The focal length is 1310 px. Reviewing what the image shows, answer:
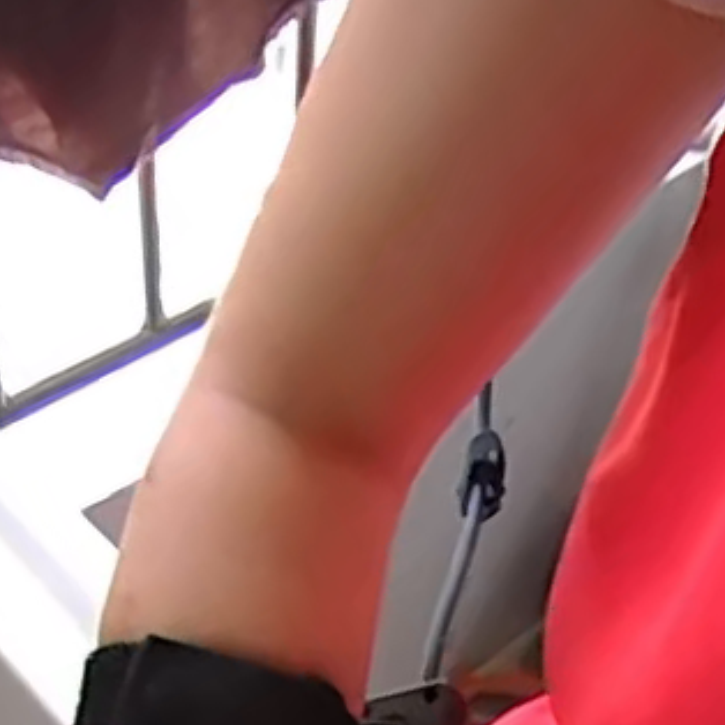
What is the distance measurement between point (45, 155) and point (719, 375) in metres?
0.554

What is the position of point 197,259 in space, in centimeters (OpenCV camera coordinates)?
(-11.4, -7.1, 90.9)

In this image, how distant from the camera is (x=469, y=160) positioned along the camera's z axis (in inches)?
10.78

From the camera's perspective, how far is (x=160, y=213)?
2.788 feet

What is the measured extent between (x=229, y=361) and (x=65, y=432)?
0.582m

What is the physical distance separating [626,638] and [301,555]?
3.19 inches

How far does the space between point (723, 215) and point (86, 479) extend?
2.259ft

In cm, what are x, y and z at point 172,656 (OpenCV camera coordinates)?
(-4.3, 6.6, 29.0)

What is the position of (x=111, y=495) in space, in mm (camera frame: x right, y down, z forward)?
(-172, 91, 891)

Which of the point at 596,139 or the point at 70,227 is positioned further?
the point at 70,227

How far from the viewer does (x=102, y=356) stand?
0.867 metres

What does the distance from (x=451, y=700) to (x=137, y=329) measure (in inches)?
22.20

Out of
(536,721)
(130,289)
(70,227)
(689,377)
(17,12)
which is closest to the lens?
(689,377)

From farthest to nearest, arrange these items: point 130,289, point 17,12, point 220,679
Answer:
point 130,289
point 17,12
point 220,679

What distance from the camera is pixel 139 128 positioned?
77.5cm

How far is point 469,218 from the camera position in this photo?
28.2 centimetres

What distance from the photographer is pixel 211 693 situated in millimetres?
291

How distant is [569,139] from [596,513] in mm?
84

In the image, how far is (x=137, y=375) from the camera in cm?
89.4

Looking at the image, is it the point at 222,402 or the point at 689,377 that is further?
the point at 222,402

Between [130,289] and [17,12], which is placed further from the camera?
[130,289]

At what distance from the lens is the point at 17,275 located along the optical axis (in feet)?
2.488

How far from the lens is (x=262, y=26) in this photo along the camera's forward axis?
82.0 cm
